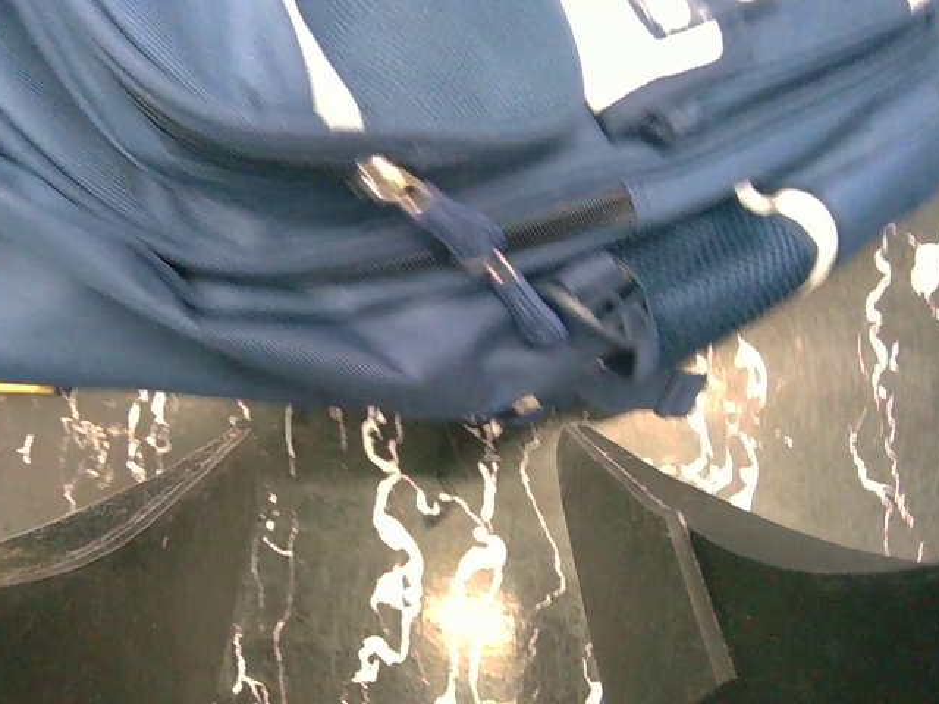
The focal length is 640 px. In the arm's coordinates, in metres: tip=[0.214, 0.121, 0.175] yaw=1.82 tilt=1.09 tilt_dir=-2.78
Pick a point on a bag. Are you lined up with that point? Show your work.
Bag: at (429, 209)
Going straight down, the gripper lands at: (473, 462)
Gap right in the image ≈ 0.012 m (measured in the arm's xy plane; from this camera angle, the point appears left of the landing spot)
Gap up in the image ≈ 0.055 m
Image right, in the arm's axes = (cos(yaw), sin(yaw)) = (cos(1.82), sin(1.82)) = (-0.247, 0.969)
Image up, in the arm's axes = (-sin(yaw), cos(yaw)) = (-0.969, -0.247)
Move = gap right · image right + gap up · image up = 0.012 · (-0.247, 0.969) + 0.055 · (-0.969, -0.247) = (-0.056, -0.002) m
New position = tip + move = (0.214, 0.121) + (-0.056, -0.002) = (0.158, 0.119) m
Distance to move = √((-0.056)² + (-0.002)²) = 0.056 m
Lined up (within 0.02 m)? 0.056 ≥ 0.02, so no
